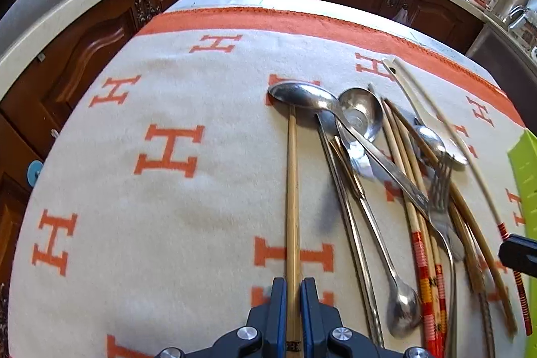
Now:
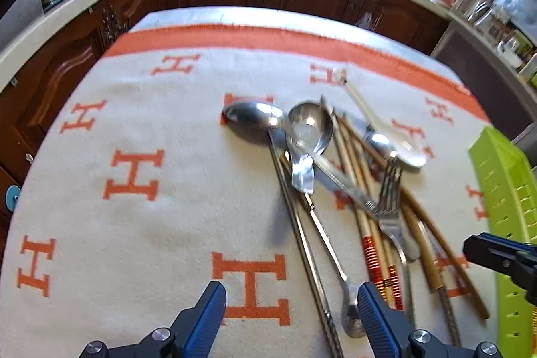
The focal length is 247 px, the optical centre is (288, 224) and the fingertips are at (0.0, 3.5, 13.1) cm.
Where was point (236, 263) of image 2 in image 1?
[281, 251]
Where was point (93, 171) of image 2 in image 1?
[125, 146]
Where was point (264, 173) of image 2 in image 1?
[313, 157]
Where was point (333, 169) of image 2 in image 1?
[384, 159]
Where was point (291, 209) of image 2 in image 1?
[341, 197]
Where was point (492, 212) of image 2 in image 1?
[529, 218]
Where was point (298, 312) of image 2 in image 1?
[344, 308]
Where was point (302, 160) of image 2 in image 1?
[353, 146]
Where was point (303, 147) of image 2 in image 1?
[354, 134]
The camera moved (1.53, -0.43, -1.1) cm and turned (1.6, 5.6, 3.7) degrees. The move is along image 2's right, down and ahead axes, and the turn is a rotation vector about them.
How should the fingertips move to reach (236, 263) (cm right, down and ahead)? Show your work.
Match in image 1: (281, 251)
Lens distortion: small
Without the rotation = (281, 251) rotated by (-1.6, -5.6, -3.7) degrees = (259, 259)
Parallax in x = 259 - 236 = 23 px
Pixels from centre = 259 - 288 = -29 px
Depth = (focal length · move right - pixels from centre · move ahead) / parallax = (247 · 1.53 - (-29) · (-1.1)) / 23 = (377.91 - 31.9) / 23 = 346.01 / 23 = 15.0 cm
Right of the camera = (x - centre x) · depth / focal length = (236 - 288) · 15.0 / 247 = -3.2 cm
Down from the camera = (y - centre y) · depth / focal length = (263 - 224) · 15.0 / 247 = 2.4 cm
From the fingertips = (right, down, depth) - fingertips = (-3.2, 2.4, 15.0) - (0.0, 3.5, 13.1) = (-3.2, -1.1, 1.9) cm
Between the fingers? no
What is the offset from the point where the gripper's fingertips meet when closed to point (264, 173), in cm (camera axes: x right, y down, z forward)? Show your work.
Match in image 1: (313, 157)
Lens distortion: small
Without the rotation = (313, 157) rotated by (-1.6, -5.6, -3.7) degrees = (285, 164)
Parallax in x = 285 - 264 = 21 px
Pixels from centre = 285 - 288 = -3 px
Depth = (focal length · move right - pixels from centre · move ahead) / parallax = (247 · 1.53 - (-3) · (-1.1)) / 21 = (377.91 - 3.3) / 21 = 374.61 / 21 = 17.8 cm
Right of the camera = (x - centre x) · depth / focal length = (264 - 288) · 17.8 / 247 = -1.7 cm
Down from the camera = (y - centre y) · depth / focal length = (173 - 224) · 17.8 / 247 = -3.7 cm
From the fingertips = (right, down, depth) - fingertips = (-1.7, -3.7, 17.8) - (0.0, 3.5, 13.1) = (-1.7, -7.2, 4.7) cm
Between the fingers? no
